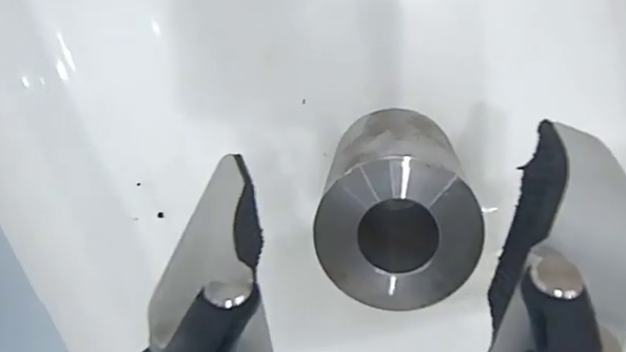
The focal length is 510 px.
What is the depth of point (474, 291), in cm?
17.0
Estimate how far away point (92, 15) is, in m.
0.15
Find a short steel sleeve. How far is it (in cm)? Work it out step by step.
Position in the image: (398, 220)
Edge pixels: (316, 248), (463, 180)
Apparent size = sqrt((463 - 316)^2 + (248 - 180)^2) = 162 px
Physical size: about 3.4 cm
Distance = focal length * physical size / apparent size = 510 * 3.4 / 162 = 10.7 cm
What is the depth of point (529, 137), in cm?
15.2
